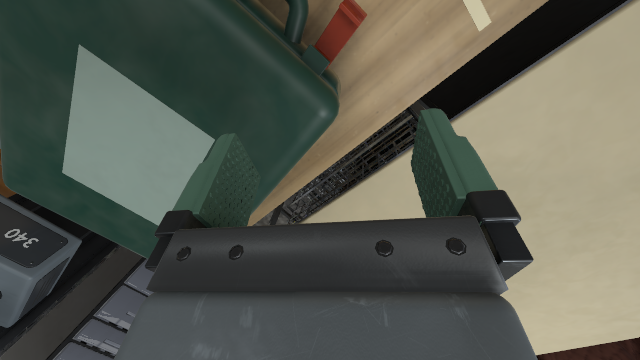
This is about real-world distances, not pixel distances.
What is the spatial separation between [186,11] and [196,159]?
0.397 ft

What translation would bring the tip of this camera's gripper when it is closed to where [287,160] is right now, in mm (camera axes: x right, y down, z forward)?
(-35, -1, 85)

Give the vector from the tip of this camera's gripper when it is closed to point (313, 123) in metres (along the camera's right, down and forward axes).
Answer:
(-0.010, -0.030, 0.062)

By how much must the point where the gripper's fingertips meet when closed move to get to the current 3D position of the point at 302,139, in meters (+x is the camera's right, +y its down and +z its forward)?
(-0.020, -0.018, 0.071)

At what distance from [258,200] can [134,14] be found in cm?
17.9

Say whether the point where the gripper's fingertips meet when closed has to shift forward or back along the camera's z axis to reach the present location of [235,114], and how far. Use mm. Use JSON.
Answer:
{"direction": "forward", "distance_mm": 65}

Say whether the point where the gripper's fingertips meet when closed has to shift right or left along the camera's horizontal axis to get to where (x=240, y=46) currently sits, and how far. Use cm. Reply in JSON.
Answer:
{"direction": "left", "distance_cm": 6.3}

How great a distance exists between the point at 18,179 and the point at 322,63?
0.382 m

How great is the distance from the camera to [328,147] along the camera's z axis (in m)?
0.326

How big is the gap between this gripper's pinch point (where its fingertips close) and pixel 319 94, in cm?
7.4

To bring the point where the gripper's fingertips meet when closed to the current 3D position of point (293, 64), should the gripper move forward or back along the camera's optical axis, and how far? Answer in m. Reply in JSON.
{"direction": "forward", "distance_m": 0.047}

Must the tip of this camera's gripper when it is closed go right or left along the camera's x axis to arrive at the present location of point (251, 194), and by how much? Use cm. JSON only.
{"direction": "left", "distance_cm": 4.5}

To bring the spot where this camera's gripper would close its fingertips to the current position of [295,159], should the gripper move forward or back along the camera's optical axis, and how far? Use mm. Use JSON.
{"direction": "forward", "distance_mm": 88}

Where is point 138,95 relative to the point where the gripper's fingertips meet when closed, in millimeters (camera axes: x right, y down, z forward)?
(-161, -55, 65)

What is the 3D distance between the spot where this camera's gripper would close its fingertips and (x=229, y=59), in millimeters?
112

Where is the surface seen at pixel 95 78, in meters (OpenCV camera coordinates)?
(-0.190, -0.086, 0.192)

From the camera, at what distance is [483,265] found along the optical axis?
0.177 ft

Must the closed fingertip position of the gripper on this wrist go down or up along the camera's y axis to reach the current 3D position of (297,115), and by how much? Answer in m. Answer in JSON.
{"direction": "up", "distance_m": 0.036}

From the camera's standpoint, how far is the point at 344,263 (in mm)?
60

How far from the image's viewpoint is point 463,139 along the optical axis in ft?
0.296
